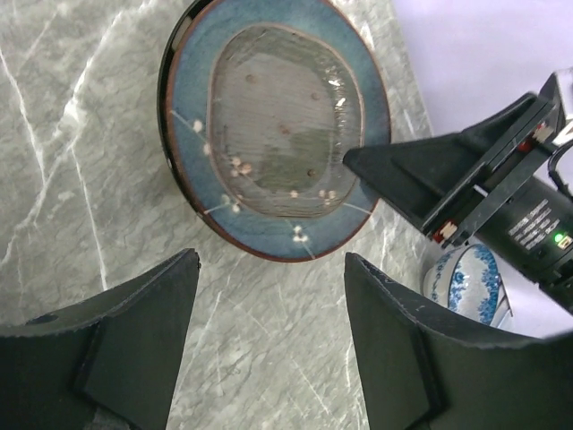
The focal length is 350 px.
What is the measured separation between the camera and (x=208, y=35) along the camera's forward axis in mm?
233

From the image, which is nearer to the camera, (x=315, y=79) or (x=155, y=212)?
(x=155, y=212)

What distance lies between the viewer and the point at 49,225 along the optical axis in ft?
0.736

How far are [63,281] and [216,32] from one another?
0.642 ft

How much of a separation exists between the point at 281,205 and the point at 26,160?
17.5 centimetres

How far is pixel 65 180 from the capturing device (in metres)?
0.229

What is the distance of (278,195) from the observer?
285 millimetres

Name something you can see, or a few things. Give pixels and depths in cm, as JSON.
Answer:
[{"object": "blue-and-white dish", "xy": [467, 279], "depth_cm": 46.7}]

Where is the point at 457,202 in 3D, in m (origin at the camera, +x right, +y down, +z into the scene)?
(0.111, -0.009, 0.225)

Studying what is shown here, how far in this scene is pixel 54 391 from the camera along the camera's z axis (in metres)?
0.060

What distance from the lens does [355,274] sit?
12.7cm

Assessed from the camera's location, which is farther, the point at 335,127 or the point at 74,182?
the point at 335,127

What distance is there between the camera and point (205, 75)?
0.779 ft

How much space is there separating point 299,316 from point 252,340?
53 millimetres

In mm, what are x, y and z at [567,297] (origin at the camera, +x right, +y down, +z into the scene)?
(174, 50, 214)

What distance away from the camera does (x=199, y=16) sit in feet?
0.740

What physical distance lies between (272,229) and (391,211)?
0.197 meters
